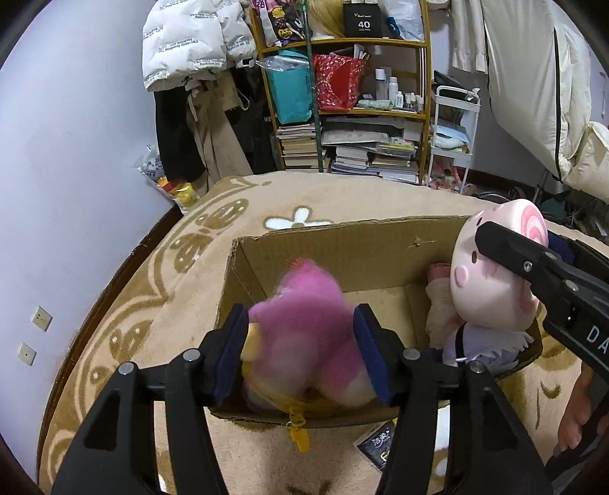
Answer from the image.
(1) Tell me how far into the scene the point at (x=344, y=135) sits, measured from the camera.
Solution: 958 millimeters
(2) The point at (x=141, y=291) farther than the point at (x=305, y=324) by?
Solution: 213 millimeters
(3) What is the distance between the point at (x=182, y=343) and the point at (x=438, y=263), measured point to point?
Solution: 315 millimeters
